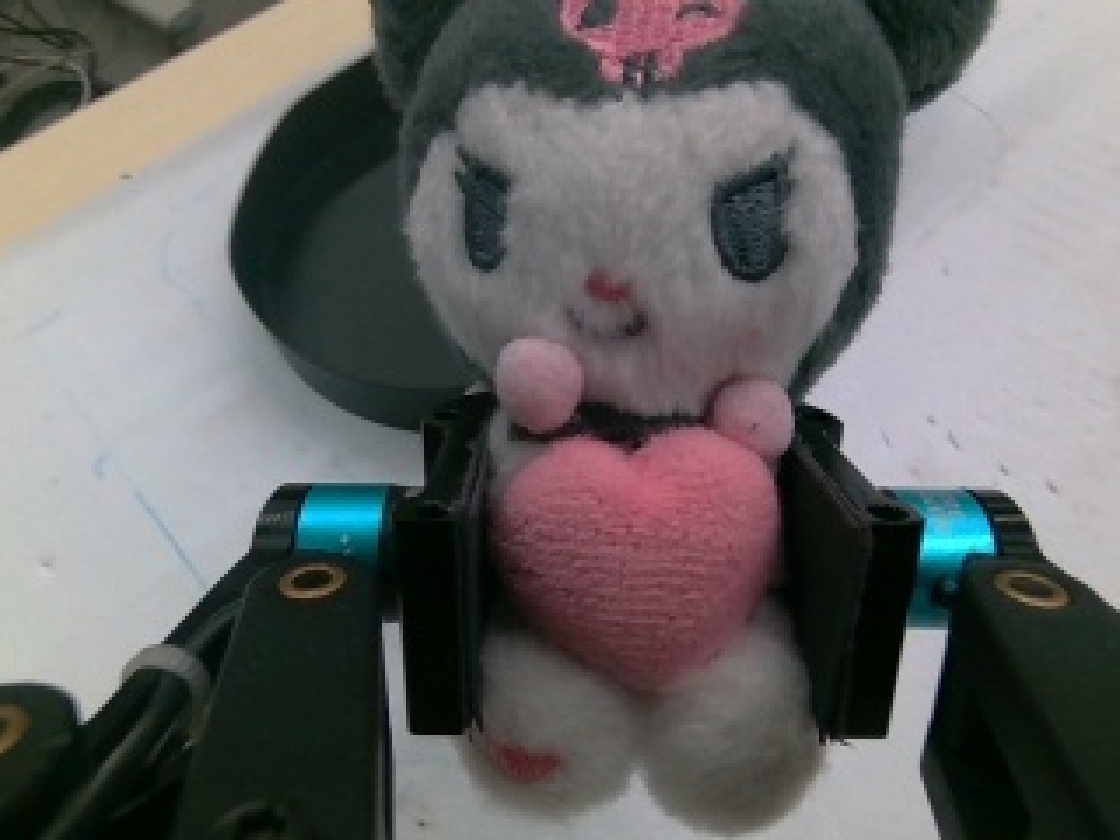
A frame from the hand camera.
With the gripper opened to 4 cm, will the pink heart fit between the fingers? yes
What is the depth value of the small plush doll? about 6.1 cm
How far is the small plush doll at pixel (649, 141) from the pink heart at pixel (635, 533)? about 3.3 cm
